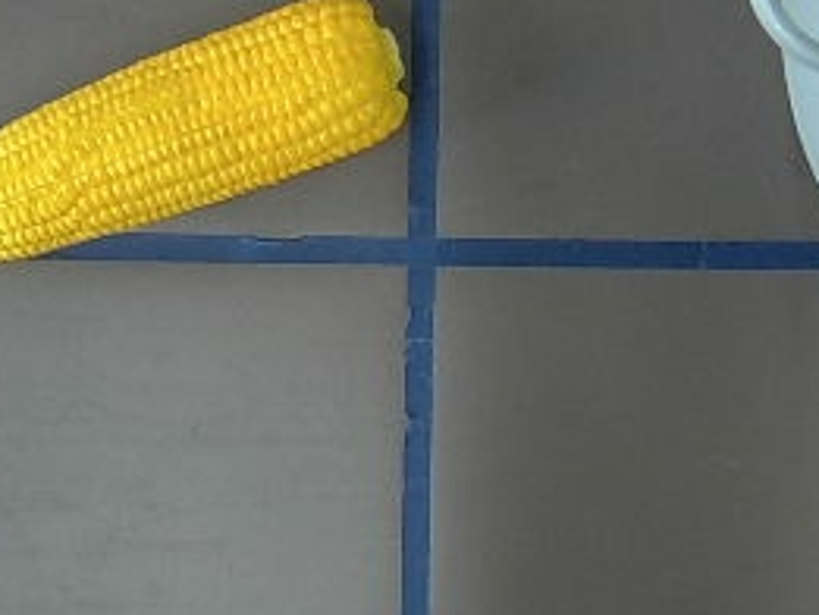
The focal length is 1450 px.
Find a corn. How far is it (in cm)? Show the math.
Pixel: (293, 89)
Opposite edges: (108, 76), (161, 217)
Size in the image = √((161 − 108)² + (217 − 76)²) = 151 px
True size ≈ 4.7 cm
Distance from the camera = focal length × true size ÷ size in the image = 1450 × 4.7 ÷ 151 = 45.1 cm
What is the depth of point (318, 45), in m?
0.453
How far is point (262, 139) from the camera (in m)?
0.457
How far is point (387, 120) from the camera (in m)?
0.465
